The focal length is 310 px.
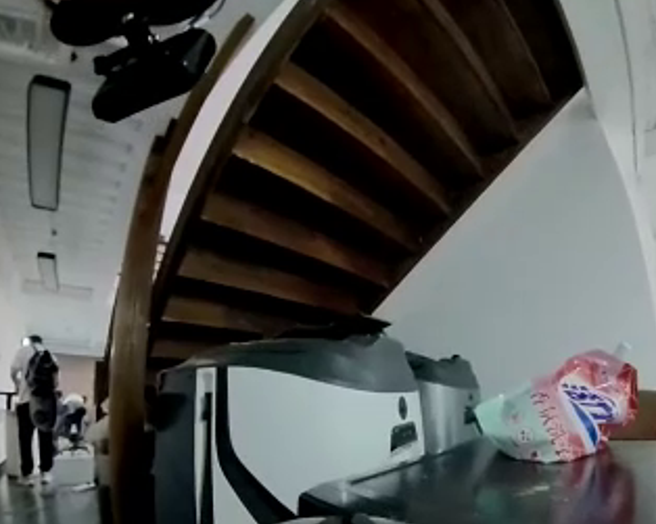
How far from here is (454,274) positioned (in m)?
1.839

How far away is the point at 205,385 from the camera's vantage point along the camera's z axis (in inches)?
26.31

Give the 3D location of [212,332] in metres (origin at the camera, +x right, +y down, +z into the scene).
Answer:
(-0.722, 0.414, 1.872)

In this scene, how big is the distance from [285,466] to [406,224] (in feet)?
5.436

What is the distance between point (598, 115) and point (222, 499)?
2.462 metres

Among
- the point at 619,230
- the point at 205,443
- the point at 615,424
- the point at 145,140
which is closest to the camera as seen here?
the point at 615,424

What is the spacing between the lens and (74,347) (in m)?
4.769

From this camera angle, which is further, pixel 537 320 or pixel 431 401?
pixel 537 320

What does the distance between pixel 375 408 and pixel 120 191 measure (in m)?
3.028

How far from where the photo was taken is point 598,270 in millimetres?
1292

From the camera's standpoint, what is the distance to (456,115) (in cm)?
161.0

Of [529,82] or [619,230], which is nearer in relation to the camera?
[619,230]

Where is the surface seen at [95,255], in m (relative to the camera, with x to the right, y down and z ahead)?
(-2.915, -0.222, 3.613)

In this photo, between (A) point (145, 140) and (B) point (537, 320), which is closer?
(B) point (537, 320)

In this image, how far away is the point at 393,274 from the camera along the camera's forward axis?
210.3 cm

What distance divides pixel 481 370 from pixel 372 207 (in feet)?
3.503

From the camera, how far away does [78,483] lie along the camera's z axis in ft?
8.617

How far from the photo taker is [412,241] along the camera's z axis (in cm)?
195.2

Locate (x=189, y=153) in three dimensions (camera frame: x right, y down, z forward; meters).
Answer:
(-0.689, -0.567, 1.577)

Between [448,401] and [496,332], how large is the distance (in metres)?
0.655

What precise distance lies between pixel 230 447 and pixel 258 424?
0.089 meters

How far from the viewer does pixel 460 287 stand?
1.787 metres

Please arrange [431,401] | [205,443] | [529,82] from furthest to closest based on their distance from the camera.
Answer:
[529,82] → [431,401] → [205,443]
